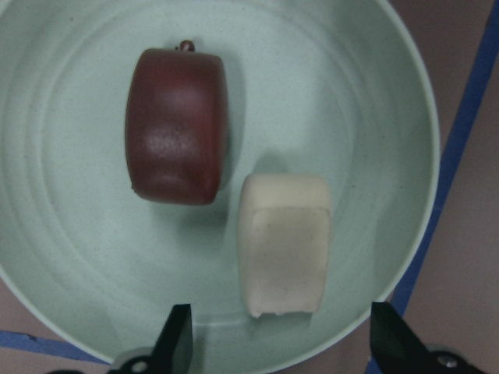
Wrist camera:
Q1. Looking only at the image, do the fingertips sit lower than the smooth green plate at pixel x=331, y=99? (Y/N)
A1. Y

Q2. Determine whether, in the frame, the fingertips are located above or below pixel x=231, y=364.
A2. above

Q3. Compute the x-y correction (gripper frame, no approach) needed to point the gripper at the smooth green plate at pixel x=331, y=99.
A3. right 24 mm, up 97 mm

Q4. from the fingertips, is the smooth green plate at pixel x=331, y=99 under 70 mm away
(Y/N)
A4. N

